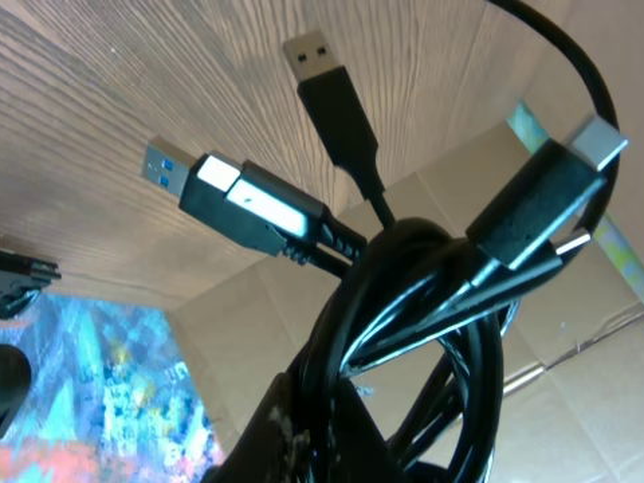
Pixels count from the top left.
dist the surface at 411,231 to the surface at 523,393 (m): 0.791
depth reading for the surface at 523,393 (m): 0.766
depth reading for the surface at 411,231 (m): 0.103
camera depth of the surface at 395,179 (m): 0.856
